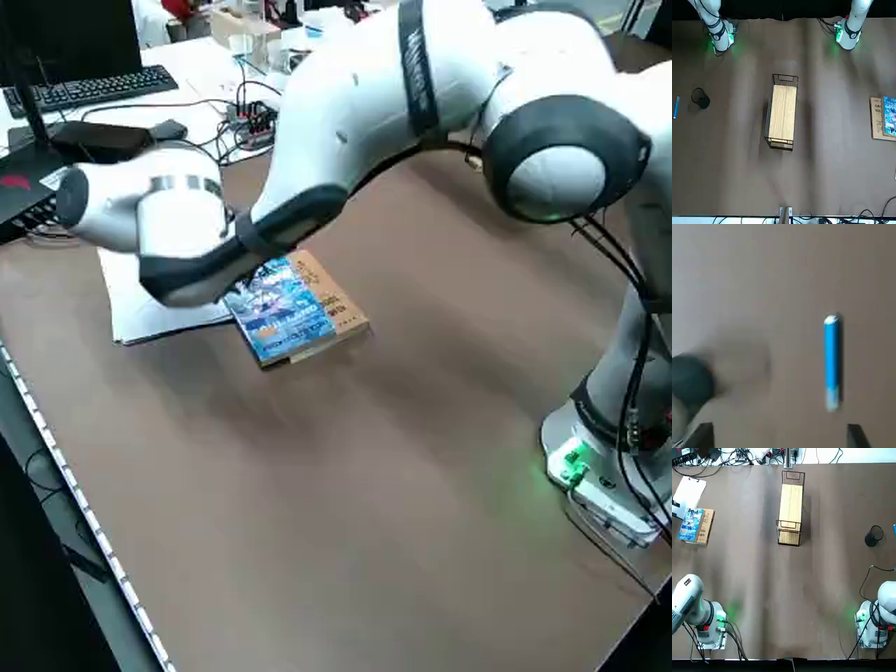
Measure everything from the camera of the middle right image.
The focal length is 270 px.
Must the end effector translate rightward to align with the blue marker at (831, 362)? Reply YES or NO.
YES
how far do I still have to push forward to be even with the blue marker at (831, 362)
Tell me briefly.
The along-axis distance from the fingertips to the blue marker at (831, 362) works out to 215mm.
